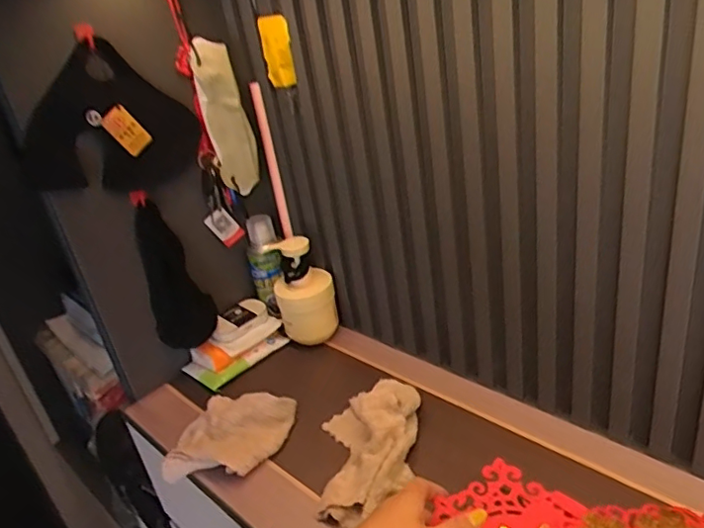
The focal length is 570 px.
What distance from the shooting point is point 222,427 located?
0.617m

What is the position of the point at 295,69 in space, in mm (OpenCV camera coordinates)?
(-64, -219, 646)

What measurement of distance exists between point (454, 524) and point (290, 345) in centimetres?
39.2

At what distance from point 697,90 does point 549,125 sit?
10.9cm

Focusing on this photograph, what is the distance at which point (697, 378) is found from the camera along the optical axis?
18.55 inches

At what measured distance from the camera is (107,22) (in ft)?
1.885

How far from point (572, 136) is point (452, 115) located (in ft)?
0.378

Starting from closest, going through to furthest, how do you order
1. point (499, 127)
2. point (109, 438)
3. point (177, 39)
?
point (499, 127) < point (177, 39) < point (109, 438)

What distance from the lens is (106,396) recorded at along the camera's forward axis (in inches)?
45.12

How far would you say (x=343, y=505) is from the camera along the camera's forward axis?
52.4 cm

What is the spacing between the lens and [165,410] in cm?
75.5

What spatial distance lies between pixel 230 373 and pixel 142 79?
0.363 meters

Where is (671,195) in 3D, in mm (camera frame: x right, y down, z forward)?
(236, -51, 424)

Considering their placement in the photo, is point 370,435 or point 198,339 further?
point 198,339

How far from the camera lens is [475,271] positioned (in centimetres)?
59.3

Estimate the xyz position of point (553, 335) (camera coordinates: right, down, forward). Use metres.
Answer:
(0.195, 0.070, 0.556)

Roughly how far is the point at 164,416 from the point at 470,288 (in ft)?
1.439

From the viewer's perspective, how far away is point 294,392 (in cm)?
73.8

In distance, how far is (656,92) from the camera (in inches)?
15.82

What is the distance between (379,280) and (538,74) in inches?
12.95

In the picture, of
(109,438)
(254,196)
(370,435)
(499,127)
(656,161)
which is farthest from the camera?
(109,438)

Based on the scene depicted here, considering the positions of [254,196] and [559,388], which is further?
[254,196]

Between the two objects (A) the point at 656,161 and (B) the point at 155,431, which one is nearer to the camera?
(A) the point at 656,161
